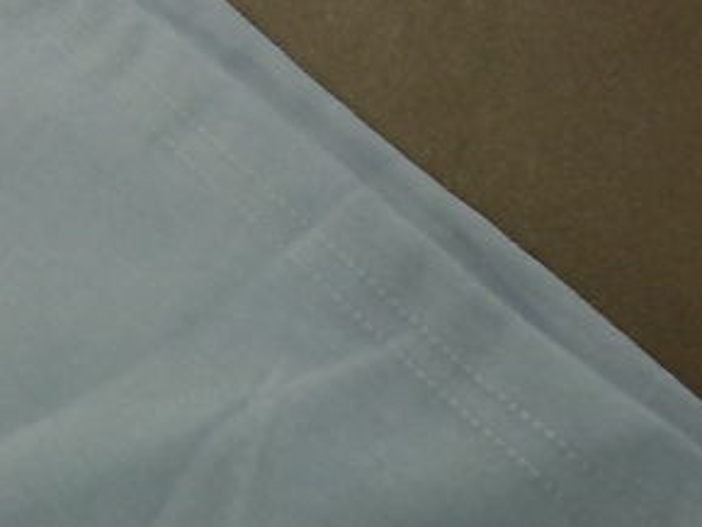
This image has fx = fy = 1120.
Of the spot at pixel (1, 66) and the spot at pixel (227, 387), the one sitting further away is the spot at pixel (1, 66).
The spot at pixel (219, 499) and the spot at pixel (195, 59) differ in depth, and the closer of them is the spot at pixel (219, 499).
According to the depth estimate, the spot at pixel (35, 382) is 0.223 m from the camera.
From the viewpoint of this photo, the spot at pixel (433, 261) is 0.206 m away.
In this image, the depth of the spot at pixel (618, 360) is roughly 0.189 m.
